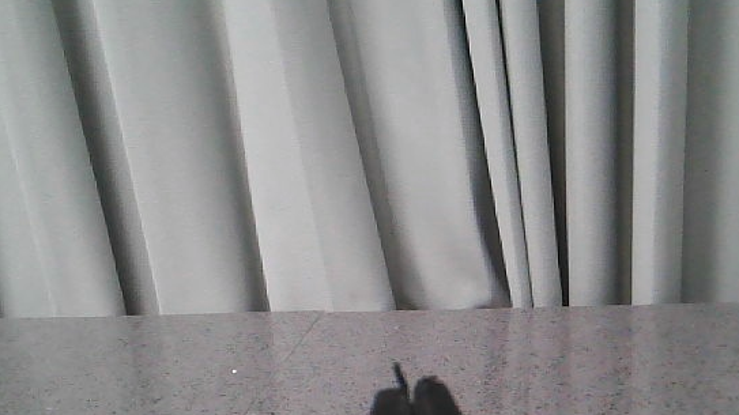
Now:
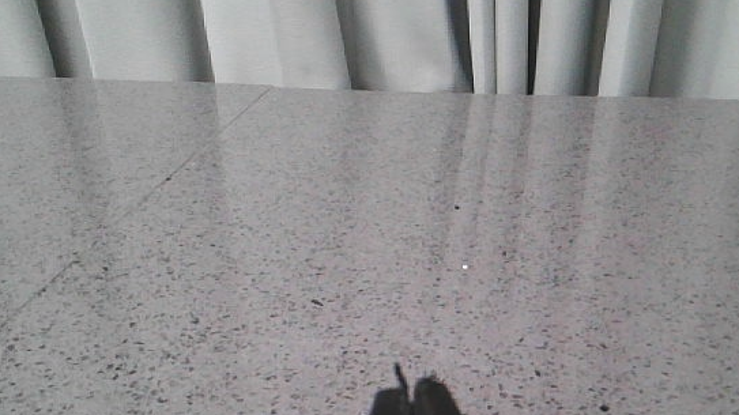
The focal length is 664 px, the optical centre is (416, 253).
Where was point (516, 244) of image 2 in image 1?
out of view
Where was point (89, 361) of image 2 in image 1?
out of view
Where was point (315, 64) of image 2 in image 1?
[361, 288]
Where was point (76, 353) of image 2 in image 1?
out of view
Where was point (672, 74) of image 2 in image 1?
[702, 277]
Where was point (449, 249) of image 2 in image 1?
out of view
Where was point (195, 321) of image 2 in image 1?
out of view
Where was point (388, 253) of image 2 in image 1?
out of view
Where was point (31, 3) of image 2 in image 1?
[109, 252]
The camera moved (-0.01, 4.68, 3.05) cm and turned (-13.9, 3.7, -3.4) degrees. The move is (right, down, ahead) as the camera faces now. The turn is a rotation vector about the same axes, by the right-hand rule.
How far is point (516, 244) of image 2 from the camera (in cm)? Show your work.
In image 1: out of view, so can't triangulate
Depth ≈ 34.4 cm
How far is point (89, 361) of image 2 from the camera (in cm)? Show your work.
In image 1: out of view, so can't triangulate
Depth ≈ 25.5 cm
